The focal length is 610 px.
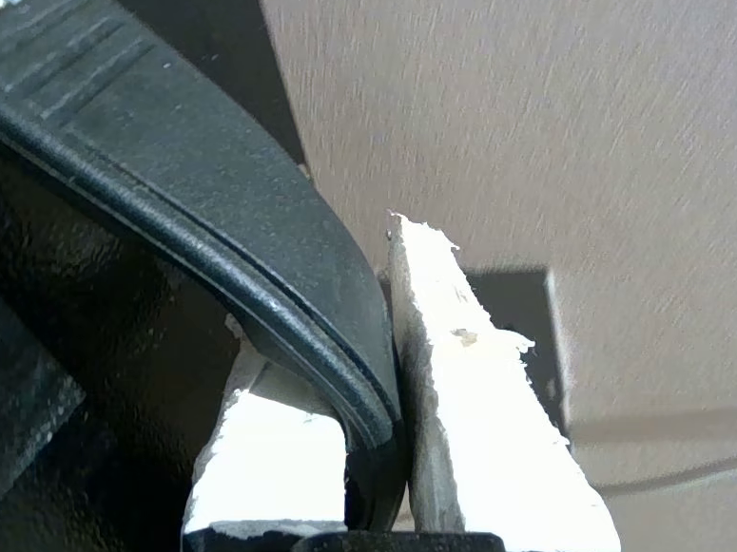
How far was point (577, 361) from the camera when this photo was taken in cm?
34.8

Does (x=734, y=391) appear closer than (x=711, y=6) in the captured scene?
No

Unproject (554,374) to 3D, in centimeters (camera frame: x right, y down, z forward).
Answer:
(10.4, 5.6, 35.7)

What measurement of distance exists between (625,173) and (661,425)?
17.3cm

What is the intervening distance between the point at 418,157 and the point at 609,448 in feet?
0.754

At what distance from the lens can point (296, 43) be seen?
26.3cm

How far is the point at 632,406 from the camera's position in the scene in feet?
1.188

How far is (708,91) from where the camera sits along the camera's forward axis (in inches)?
9.58

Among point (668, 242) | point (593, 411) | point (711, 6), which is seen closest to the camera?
point (711, 6)

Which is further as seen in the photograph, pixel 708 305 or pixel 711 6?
pixel 708 305

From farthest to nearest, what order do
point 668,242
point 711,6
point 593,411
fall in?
point 593,411, point 668,242, point 711,6

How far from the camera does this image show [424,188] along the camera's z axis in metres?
0.297

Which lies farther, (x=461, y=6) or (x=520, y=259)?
(x=520, y=259)

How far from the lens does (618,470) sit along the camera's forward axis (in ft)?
1.329

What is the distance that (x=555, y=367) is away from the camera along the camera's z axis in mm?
354

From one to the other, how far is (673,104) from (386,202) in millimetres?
128

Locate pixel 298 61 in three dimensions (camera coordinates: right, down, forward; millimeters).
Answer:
(-32, -95, 269)

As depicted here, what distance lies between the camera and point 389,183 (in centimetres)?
30.0

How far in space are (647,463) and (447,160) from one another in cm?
24.3

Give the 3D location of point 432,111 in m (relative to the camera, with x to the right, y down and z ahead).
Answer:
(0.027, -0.072, 0.271)

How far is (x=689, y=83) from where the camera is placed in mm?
243

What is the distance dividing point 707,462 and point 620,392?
7.8cm

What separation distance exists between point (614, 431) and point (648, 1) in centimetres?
25.0
